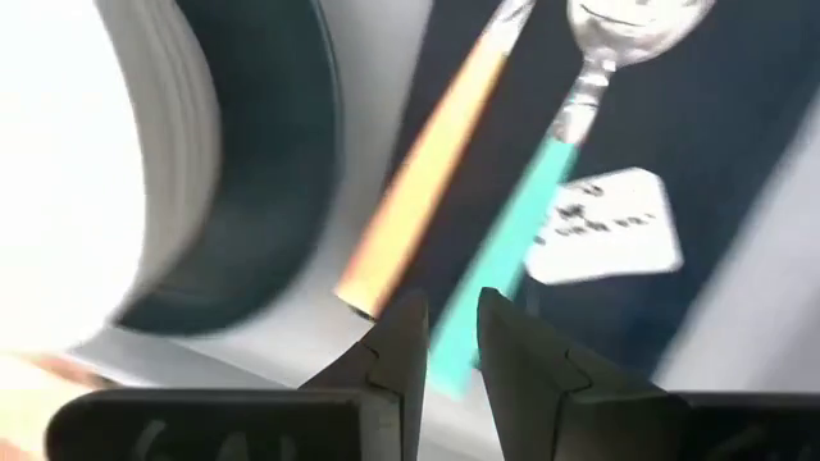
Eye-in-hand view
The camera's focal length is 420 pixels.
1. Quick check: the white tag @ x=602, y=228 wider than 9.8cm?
nope
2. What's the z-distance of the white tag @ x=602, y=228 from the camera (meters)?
approx. 0.149m
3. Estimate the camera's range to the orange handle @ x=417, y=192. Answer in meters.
approx. 0.159m
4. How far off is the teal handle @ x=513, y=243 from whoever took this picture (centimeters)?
approx. 15.5cm
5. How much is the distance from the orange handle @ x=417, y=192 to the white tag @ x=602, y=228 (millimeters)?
approx. 69mm
